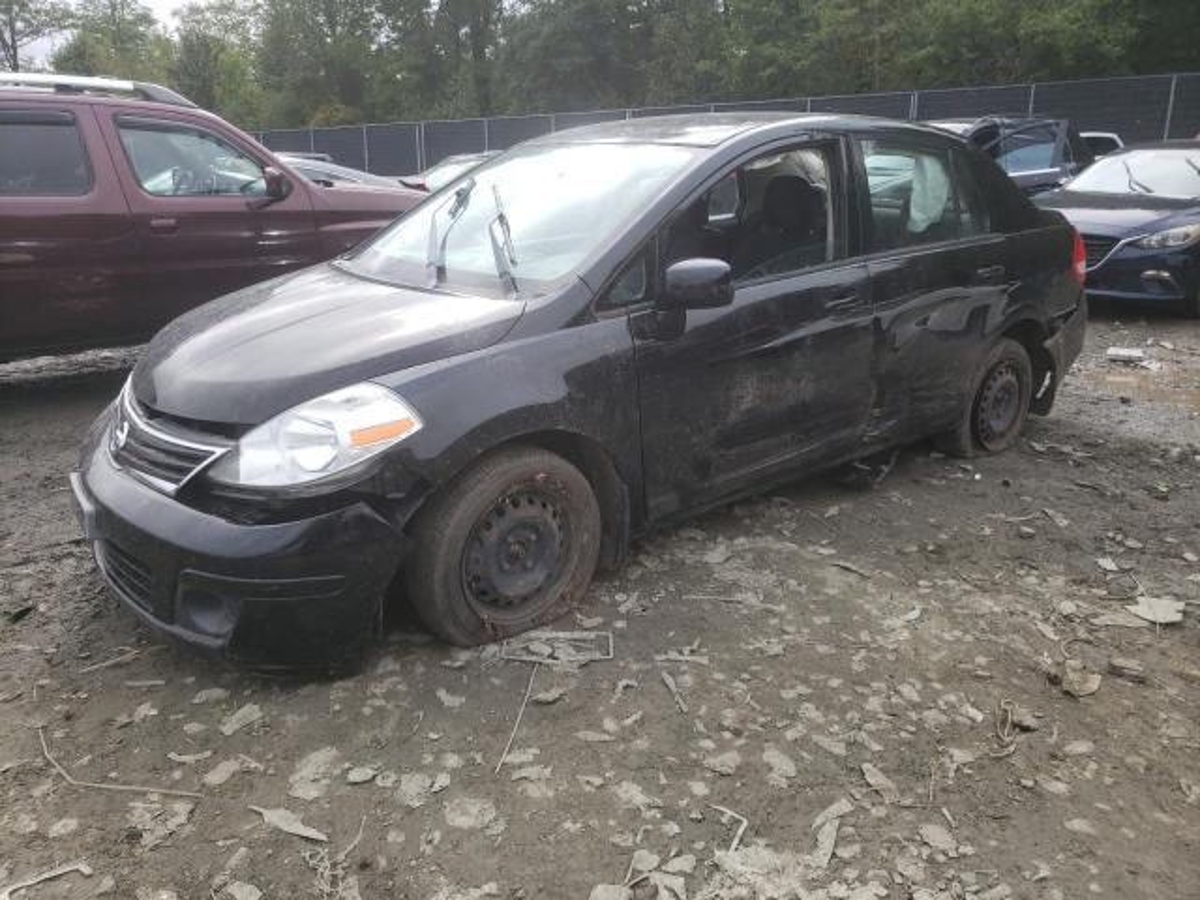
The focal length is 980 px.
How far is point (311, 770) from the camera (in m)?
2.59
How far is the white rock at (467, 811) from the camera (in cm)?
247.3
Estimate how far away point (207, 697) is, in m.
2.90
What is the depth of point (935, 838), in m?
2.43
